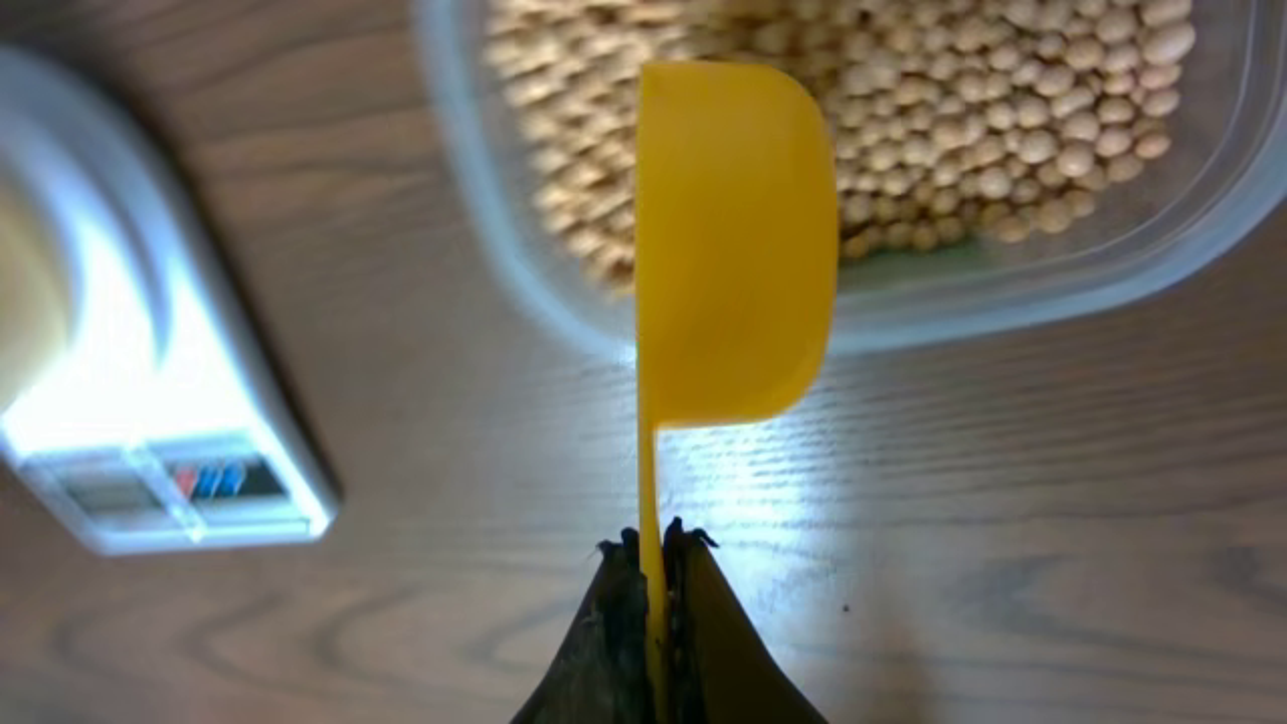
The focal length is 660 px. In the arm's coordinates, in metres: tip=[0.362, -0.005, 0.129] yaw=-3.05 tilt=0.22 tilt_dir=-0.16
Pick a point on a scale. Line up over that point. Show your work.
Scale: pixel (153, 443)
Where the gripper would land: (729, 313)
Offset right in the picture ≈ -0.247 m
Offset up in the picture ≈ -0.072 m
Picture right, in the arm's axes = (cos(yaw), sin(yaw)) = (cos(-3.05), sin(-3.05)) = (-0.996, -0.091)
Picture up, in the arm's axes = (-sin(yaw), cos(yaw)) = (0.091, -0.996)
Move = offset right × picture right + offset up × picture up = -0.247 × (-0.996, -0.091) + (-0.072) × (0.091, -0.996) = (0.239, 0.094) m
New position = tip + move = (0.362, -0.005) + (0.239, 0.094) = (0.601, 0.089) m
Distance to move = √(0.239² + 0.094²) = 0.257 m
Lined up to begin with (within 0.02 m)? 0.257 ≥ 0.02, so no
